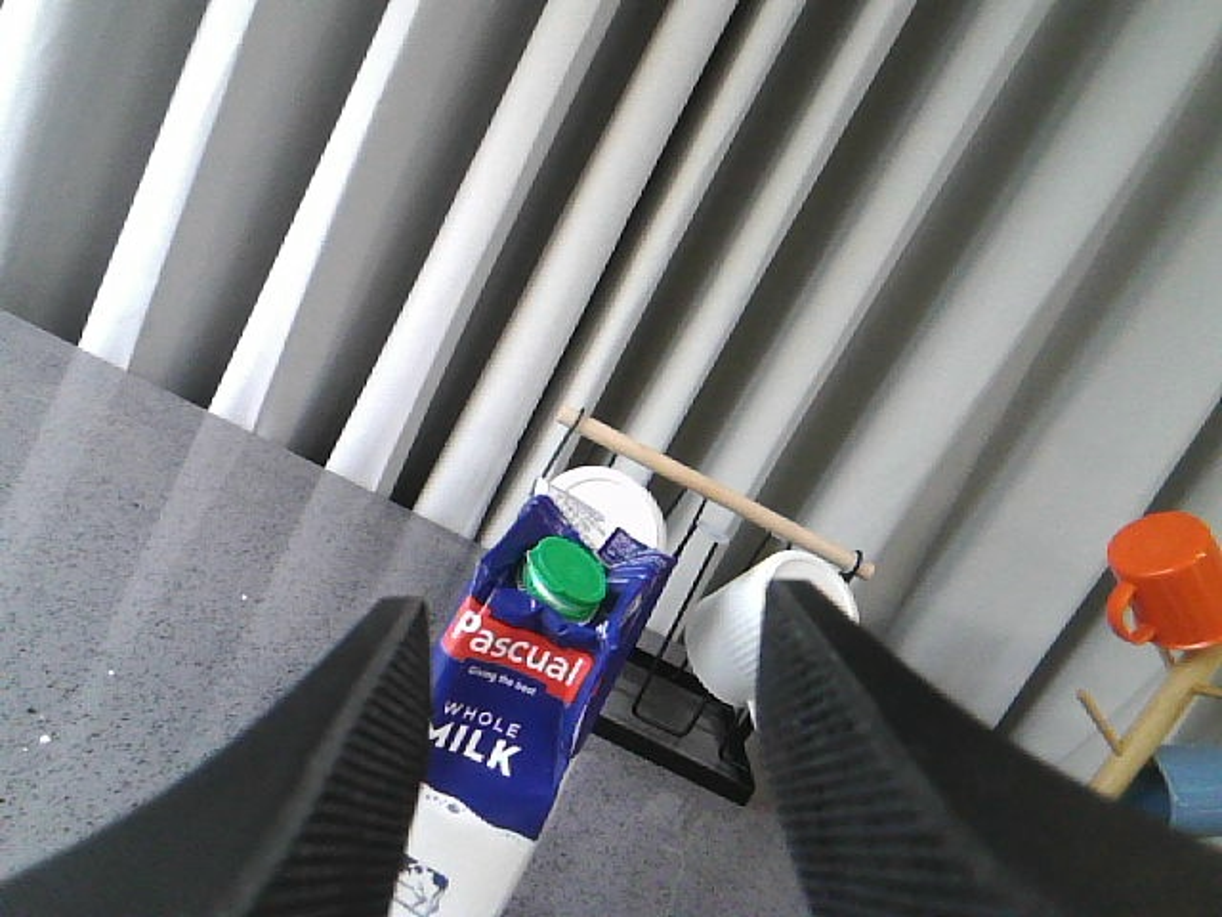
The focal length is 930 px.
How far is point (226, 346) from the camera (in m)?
0.828
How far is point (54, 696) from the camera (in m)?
0.428
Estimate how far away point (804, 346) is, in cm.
77.6
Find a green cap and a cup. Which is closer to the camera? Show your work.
Green cap: pixel (566, 577), depth ≈ 32.8 cm
Cup: pixel (1165, 558), depth ≈ 64.1 cm
Compare the depths: 32.8 < 64.1
Answer: green cap
